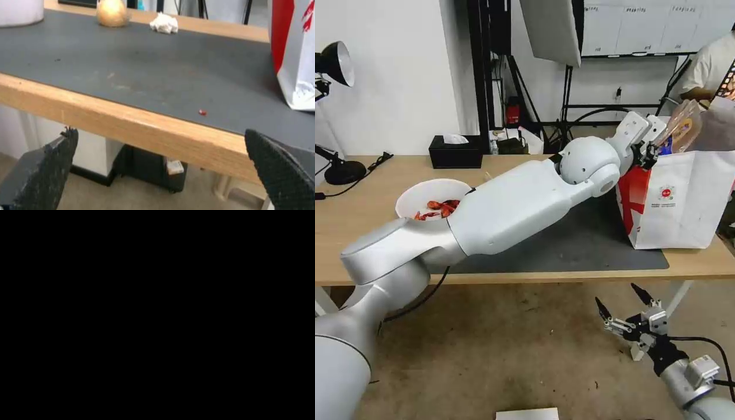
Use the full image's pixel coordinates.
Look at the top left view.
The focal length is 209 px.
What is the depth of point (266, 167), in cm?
10.8
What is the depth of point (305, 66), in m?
0.226
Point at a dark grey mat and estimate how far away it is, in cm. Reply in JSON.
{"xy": [121, 63], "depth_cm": 33.0}
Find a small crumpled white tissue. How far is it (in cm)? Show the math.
Pixel: (163, 24)
Endpoints: (153, 20), (178, 28)
Apparent size = √((178 - 153)² + (28 - 20)²) = 26 px
Physical size ≈ 6.3 cm
Depth = focal length × physical size / apparent size = 209 × 6.3 / 26 = 50.6 cm
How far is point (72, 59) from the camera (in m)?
0.331
